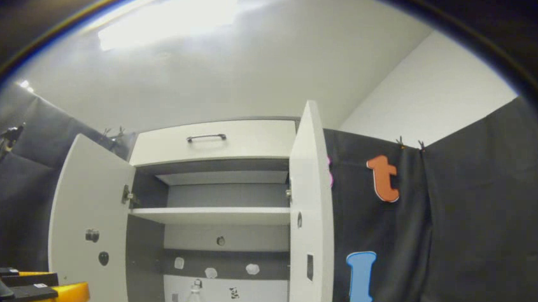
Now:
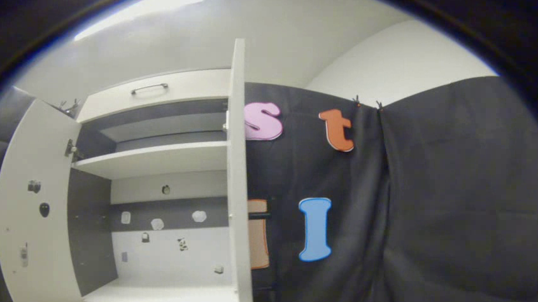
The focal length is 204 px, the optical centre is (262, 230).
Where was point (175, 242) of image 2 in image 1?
[227, 290]
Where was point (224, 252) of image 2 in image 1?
[275, 300]
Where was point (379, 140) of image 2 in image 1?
[423, 186]
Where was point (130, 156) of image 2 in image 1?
[191, 213]
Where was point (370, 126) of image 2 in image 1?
[414, 171]
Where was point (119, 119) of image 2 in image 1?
[175, 167]
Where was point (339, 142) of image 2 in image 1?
[386, 192]
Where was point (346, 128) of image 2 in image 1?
[392, 176]
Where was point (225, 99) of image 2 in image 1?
[286, 159]
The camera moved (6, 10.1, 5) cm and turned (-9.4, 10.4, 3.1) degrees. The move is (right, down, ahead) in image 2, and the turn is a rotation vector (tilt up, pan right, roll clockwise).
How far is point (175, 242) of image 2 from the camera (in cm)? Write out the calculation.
In image 1: (227, 290)
Lens distortion: too large to triangulate
Depth by eye ≈ 69.1 cm
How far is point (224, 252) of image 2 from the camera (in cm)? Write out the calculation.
In image 1: (275, 300)
Lens distortion: too large to triangulate
Depth by eye ≈ 72.9 cm
